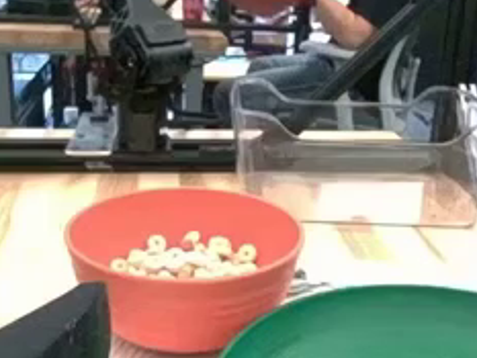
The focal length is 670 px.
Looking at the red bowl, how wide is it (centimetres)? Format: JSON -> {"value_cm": 12.5}
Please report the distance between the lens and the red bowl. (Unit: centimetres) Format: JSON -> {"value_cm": 36.7}
